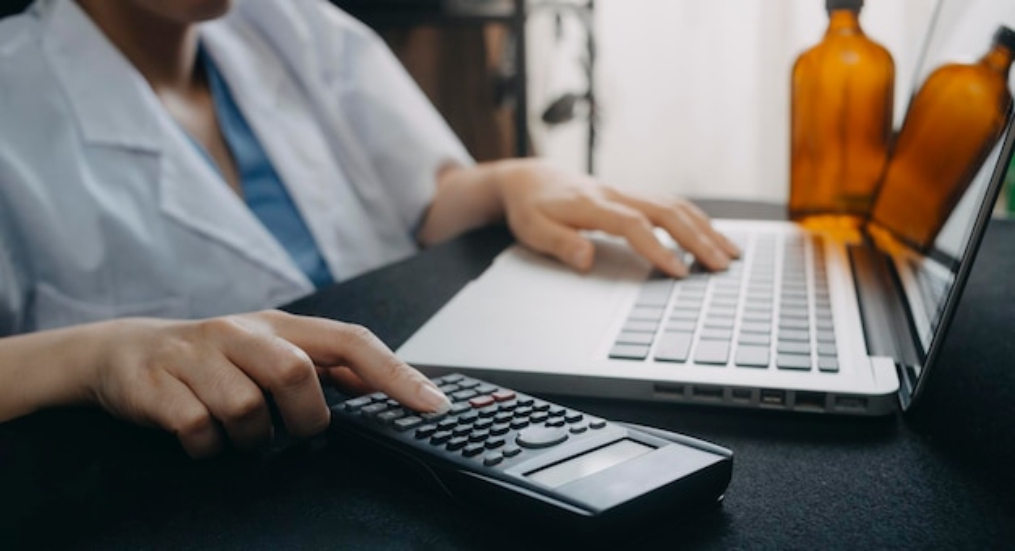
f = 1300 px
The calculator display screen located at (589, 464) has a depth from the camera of 49.8 centimetres.
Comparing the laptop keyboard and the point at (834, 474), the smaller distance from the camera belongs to the point at (834, 474).
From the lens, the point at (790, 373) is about 57.5 centimetres away.
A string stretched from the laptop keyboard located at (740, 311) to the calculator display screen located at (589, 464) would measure 19.4 centimetres.
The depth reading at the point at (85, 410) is 59.1 centimetres.
